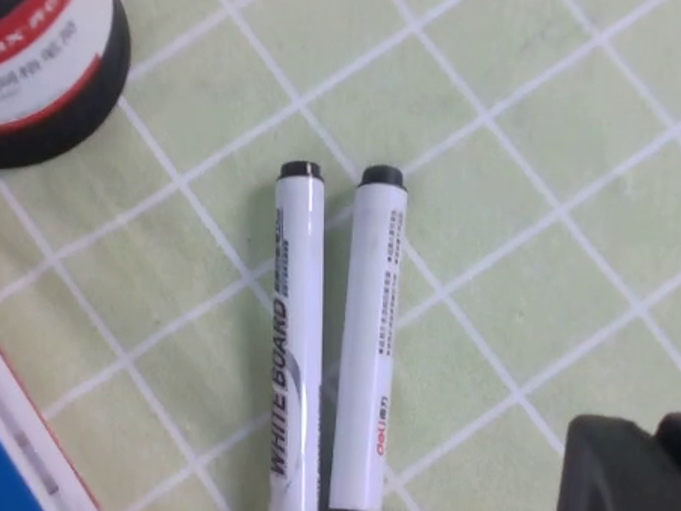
Prompt: depth of the point at [553, 367]
A rough figure will do. Answer in a sentence.
Response: The depth is 11 in.

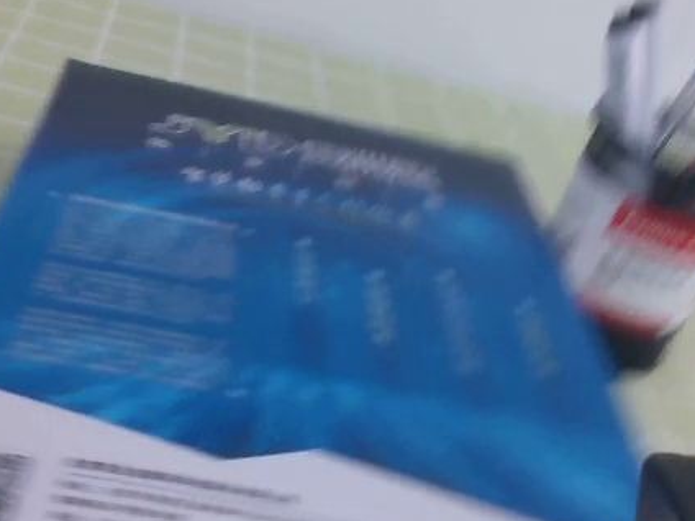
Prompt: depth of the point at [648, 258]
A rough figure will do. Answer in a sentence.
Response: The depth is 18 in.

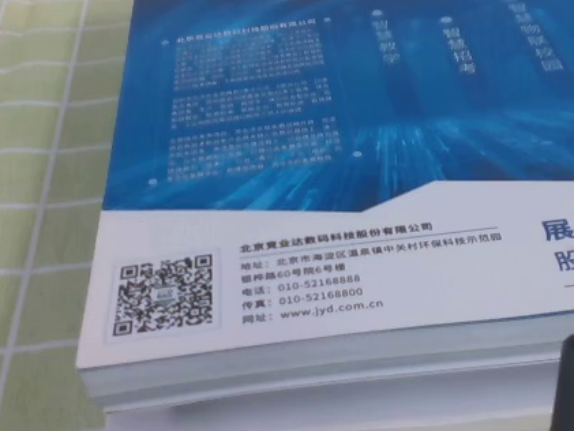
Prompt: depth of the point at [413, 340]
A rough figure will do. Answer in a sentence.
Response: The depth is 8 in.

